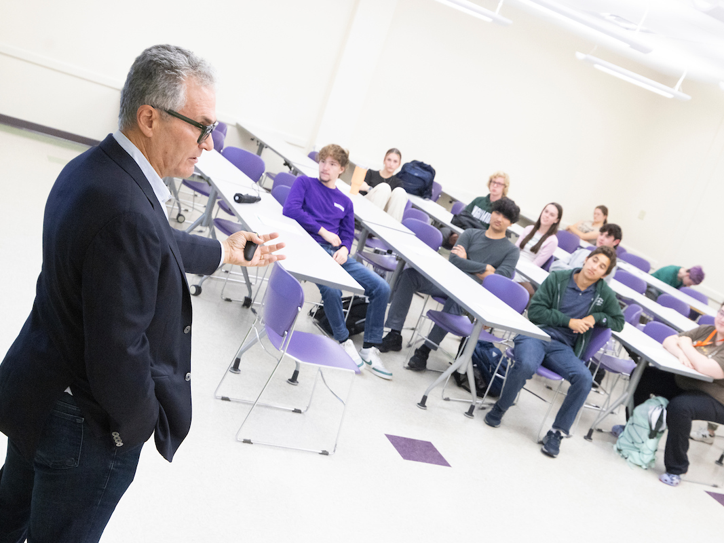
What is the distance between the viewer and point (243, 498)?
2.40 metres

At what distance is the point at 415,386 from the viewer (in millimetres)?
4073

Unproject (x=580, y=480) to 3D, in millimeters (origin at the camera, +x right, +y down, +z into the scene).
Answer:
(1233, 1181, 3579)

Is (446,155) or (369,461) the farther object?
(446,155)

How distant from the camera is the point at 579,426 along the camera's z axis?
4.43m

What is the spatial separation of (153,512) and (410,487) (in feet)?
3.89

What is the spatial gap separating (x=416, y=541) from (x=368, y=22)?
681cm

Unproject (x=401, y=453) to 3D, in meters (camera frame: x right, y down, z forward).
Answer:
(0.20, 0.91, 3.17)

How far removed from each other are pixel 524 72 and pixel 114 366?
8.97 m

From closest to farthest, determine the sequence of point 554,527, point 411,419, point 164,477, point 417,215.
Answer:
point 164,477
point 554,527
point 411,419
point 417,215

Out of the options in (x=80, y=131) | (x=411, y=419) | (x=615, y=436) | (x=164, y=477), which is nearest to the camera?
(x=164, y=477)

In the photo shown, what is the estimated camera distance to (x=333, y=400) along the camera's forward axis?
137 inches

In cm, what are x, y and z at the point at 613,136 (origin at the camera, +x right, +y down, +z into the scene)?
(393, -212, 993)

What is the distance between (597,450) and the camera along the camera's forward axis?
4.10 m

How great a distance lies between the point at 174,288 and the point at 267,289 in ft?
6.39

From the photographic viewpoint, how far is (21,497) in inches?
51.5

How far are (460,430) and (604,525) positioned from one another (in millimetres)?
890

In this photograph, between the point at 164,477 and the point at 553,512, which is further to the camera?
the point at 553,512

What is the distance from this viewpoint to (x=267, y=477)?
8.52ft

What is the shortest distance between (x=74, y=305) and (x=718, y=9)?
425cm

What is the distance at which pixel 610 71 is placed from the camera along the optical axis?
6918mm

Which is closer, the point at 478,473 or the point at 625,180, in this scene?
the point at 478,473

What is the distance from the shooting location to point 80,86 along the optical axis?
719 cm
